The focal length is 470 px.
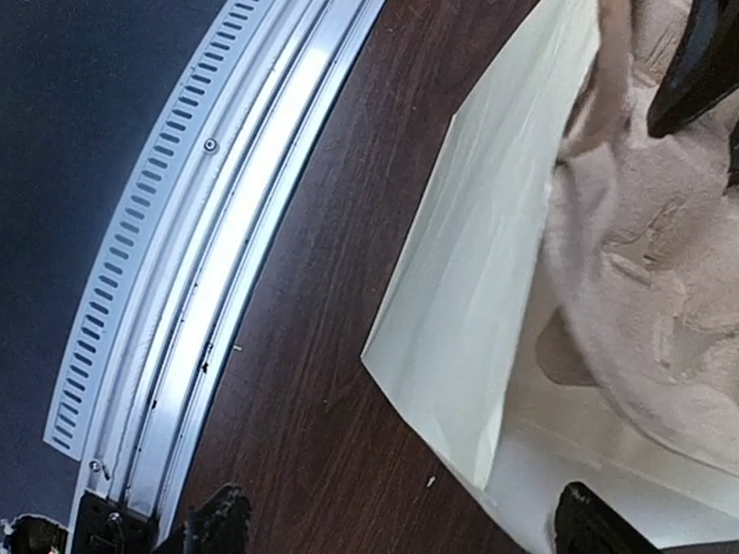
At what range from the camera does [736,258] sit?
0.12 metres

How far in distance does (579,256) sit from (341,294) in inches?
9.20

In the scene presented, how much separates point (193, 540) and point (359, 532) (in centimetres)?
31.6

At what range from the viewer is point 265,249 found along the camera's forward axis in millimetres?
346

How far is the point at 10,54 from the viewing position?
32.4cm

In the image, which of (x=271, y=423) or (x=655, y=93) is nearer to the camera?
(x=655, y=93)

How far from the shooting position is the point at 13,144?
323mm

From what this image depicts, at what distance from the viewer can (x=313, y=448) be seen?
1.125ft

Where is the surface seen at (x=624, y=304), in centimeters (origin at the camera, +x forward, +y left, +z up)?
(13.2, -8.0, -0.9)

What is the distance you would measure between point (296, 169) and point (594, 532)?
324 millimetres

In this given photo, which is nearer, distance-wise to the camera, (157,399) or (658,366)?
(658,366)

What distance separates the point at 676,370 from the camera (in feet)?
0.40

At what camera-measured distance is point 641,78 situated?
12.6 cm

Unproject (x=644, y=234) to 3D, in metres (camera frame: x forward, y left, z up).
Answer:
(0.132, -0.088, 0.013)

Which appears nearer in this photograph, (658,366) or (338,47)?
(658,366)

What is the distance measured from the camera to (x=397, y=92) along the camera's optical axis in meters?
0.36

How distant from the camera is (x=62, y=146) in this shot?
32.9cm

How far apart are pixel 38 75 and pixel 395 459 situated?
45.6 centimetres

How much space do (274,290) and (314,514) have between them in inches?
7.08

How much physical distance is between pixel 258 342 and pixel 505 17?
36.0 cm

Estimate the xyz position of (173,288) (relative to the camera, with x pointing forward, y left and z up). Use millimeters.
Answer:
(336, 149, -9)
